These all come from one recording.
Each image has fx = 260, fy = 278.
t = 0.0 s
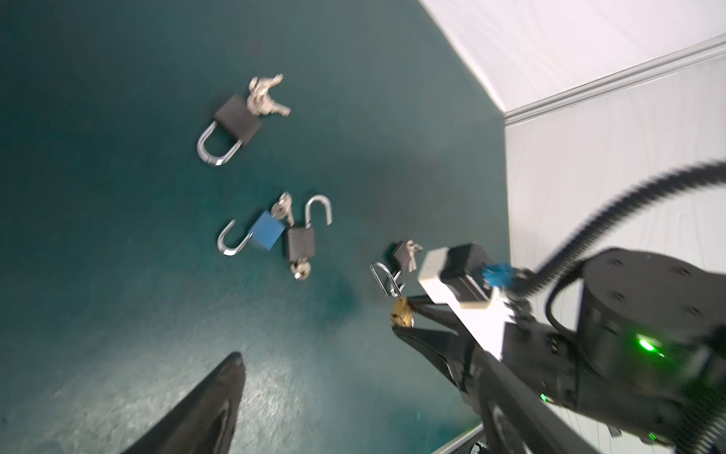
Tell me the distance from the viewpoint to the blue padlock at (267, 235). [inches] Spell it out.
nine inches
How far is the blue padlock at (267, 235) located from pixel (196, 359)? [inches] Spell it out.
four inches
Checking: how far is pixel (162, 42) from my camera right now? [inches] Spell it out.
eight inches
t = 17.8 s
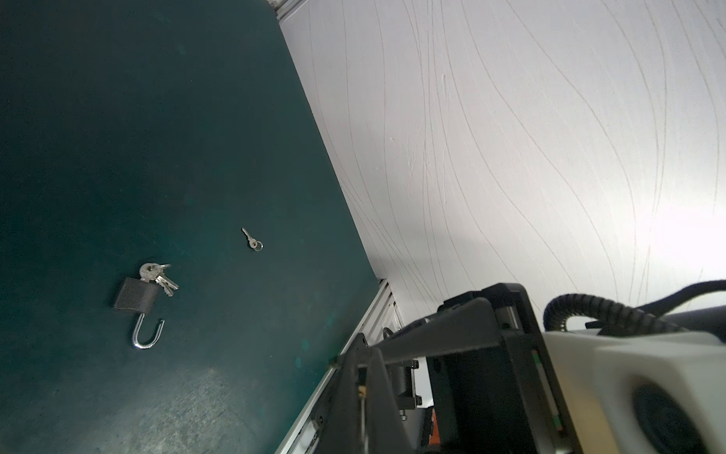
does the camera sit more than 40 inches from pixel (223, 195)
no
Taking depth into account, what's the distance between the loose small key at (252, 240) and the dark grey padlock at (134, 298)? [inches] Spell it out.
six inches
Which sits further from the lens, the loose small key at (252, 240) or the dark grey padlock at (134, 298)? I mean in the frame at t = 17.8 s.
the loose small key
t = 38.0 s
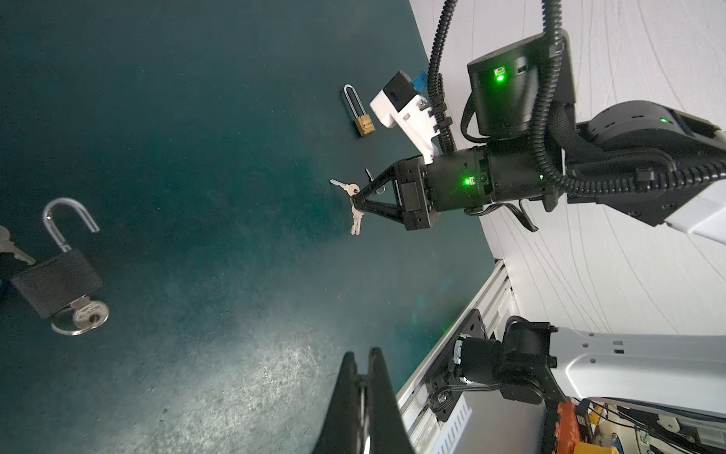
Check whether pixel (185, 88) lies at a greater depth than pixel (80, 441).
yes
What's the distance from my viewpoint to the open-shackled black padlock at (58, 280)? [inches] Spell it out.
six inches
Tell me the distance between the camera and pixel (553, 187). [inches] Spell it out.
eight inches
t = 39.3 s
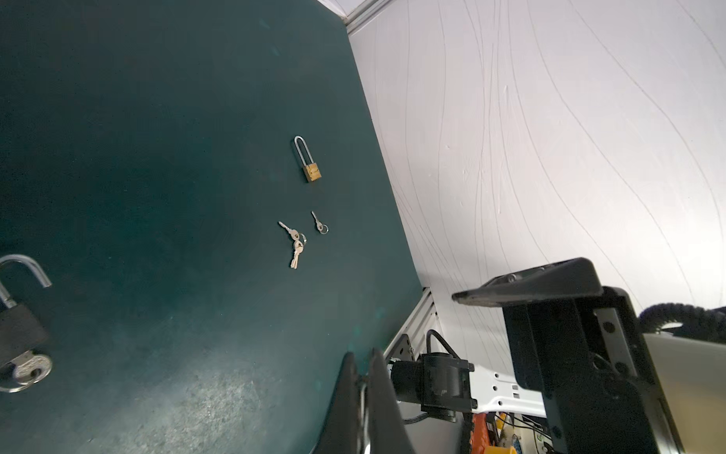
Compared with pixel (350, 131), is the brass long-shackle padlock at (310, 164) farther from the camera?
no
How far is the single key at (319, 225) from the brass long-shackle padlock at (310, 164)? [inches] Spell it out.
four inches
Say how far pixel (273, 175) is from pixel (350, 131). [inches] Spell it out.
ten inches
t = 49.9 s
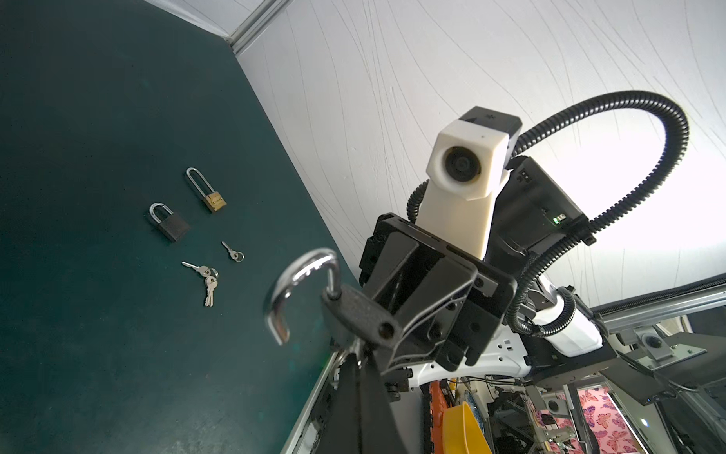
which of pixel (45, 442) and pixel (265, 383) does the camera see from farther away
pixel (265, 383)
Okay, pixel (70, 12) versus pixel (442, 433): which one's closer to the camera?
pixel (70, 12)
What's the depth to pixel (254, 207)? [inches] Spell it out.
twenty inches
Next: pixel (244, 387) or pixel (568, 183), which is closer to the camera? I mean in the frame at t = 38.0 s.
pixel (568, 183)
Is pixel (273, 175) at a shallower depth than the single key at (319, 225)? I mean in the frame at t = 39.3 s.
yes
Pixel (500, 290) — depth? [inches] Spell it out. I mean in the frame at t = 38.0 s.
twenty-five inches
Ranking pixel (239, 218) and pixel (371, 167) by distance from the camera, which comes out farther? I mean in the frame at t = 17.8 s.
pixel (371, 167)
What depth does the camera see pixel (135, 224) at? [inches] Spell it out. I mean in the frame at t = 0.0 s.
seven inches
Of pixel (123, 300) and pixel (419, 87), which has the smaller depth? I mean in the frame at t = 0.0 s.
pixel (123, 300)
